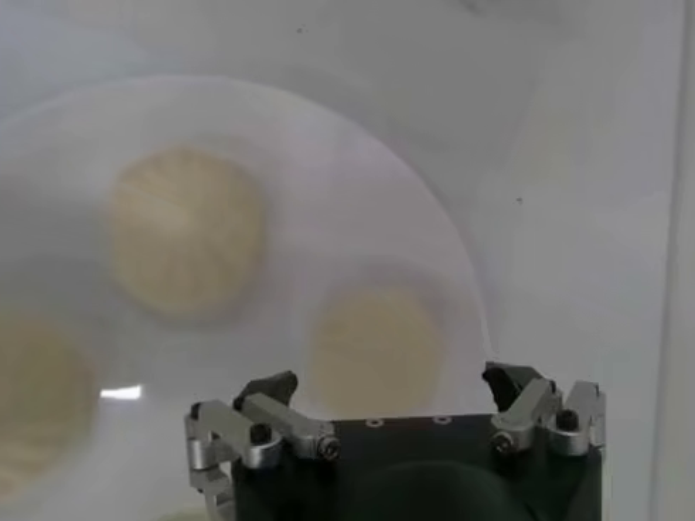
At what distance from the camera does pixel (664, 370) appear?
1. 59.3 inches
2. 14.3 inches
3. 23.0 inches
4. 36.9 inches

2

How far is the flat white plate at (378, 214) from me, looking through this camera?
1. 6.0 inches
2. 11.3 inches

2

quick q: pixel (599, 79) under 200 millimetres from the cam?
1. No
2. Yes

1

